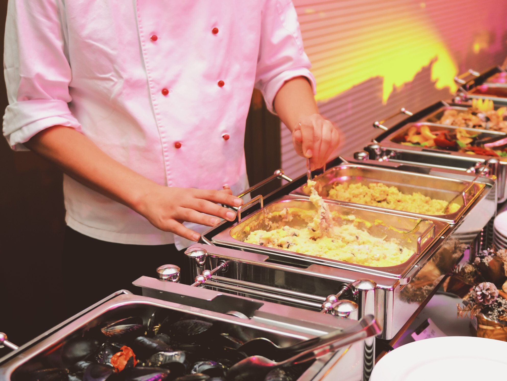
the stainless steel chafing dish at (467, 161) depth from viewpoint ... 1.738 m.
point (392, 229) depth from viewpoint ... 1.475 m.
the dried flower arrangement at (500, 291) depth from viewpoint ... 1.372 m.
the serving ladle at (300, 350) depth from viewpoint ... 1.019 m.
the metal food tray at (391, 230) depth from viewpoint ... 1.476 m.
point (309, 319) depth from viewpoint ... 1.080 m.
